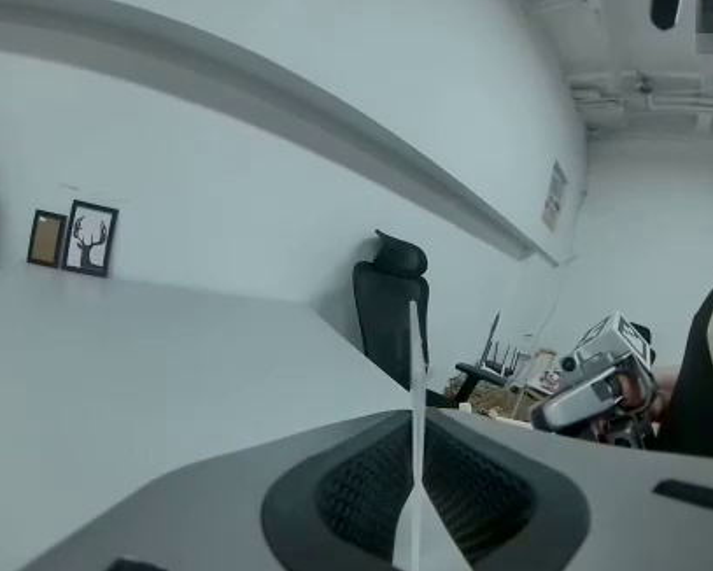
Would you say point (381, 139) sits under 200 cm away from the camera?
yep

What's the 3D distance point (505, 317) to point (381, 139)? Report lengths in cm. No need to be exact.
163 cm

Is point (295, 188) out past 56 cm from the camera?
yep

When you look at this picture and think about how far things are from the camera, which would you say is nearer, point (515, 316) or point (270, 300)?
point (270, 300)

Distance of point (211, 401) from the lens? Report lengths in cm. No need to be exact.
35 cm

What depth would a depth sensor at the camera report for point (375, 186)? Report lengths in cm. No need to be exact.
103 cm

